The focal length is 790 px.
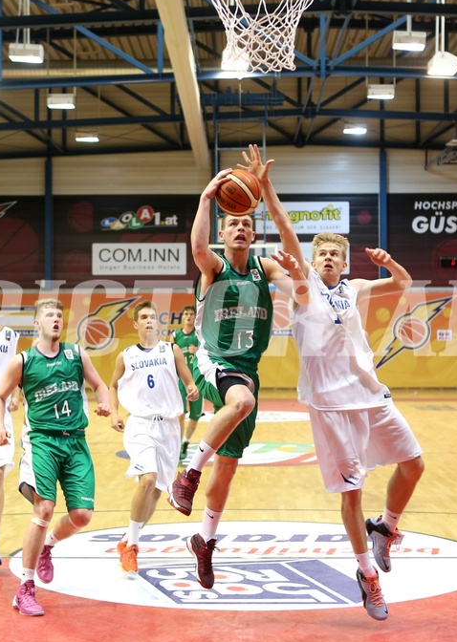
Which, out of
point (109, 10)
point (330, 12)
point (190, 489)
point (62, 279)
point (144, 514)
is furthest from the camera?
point (62, 279)

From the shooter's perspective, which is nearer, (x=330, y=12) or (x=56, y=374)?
(x=56, y=374)

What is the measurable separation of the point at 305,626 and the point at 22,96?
916 inches

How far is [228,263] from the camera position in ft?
17.4

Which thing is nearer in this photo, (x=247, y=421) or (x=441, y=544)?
(x=247, y=421)

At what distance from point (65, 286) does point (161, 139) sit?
5773mm

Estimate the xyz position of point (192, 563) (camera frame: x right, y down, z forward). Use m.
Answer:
(-0.29, 1.93, 6.26)

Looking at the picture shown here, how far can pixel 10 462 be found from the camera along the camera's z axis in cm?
656

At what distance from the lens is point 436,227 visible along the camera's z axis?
25.4 metres

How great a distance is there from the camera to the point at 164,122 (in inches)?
956

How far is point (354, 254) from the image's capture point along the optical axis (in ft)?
83.4

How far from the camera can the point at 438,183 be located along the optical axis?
25.5 metres

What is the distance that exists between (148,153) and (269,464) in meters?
17.3

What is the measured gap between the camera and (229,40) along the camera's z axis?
8.78 metres

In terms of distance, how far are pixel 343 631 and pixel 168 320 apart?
15.2 meters

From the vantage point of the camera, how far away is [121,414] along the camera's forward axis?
16.8 m

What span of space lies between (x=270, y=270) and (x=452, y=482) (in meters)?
5.29

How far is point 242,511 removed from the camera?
26.1 feet

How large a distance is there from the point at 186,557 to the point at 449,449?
6.74 metres

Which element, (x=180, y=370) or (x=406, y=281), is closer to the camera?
(x=406, y=281)

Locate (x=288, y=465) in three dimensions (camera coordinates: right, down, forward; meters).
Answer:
(0.82, 1.98, 10.74)

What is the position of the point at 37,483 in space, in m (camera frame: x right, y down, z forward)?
(-1.27, 1.08, 5.24)

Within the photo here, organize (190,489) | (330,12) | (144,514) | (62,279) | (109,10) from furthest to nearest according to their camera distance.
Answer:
(62,279) > (109,10) > (330,12) > (144,514) > (190,489)
